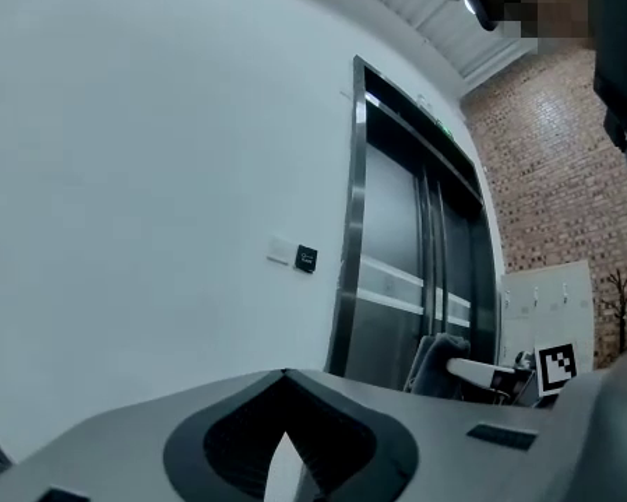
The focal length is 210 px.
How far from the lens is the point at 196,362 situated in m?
0.503

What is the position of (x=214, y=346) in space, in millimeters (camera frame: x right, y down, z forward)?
(-285, 281, 541)

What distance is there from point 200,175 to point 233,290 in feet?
1.328

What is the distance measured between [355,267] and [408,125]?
1.332 m

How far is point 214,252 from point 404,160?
5.324 ft

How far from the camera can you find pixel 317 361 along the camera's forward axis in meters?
0.688

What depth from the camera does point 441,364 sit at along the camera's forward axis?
0.846 feet

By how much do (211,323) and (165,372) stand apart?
19.8 centimetres

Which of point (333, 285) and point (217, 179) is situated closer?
point (217, 179)

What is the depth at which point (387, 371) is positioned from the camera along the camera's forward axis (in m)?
1.066

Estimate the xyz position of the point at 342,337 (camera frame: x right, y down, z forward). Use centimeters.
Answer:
(10.9, 30.8, 72.3)

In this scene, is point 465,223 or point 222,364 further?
point 465,223

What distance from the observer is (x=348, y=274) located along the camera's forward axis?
79.7 cm

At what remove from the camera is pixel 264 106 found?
838 mm

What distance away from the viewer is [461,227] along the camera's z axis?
190.4 cm

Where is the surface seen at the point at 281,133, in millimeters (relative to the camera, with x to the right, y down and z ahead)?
(-130, -514, 847)

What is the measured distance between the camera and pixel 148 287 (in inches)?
19.12

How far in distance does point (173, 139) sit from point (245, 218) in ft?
1.305

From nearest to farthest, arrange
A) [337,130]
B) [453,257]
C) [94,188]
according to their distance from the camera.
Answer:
1. [94,188]
2. [337,130]
3. [453,257]

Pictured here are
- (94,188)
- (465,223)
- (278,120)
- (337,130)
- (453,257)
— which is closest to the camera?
(94,188)

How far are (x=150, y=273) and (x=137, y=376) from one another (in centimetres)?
30.3

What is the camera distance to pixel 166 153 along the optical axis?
0.580m

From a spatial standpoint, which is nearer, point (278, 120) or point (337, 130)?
point (278, 120)
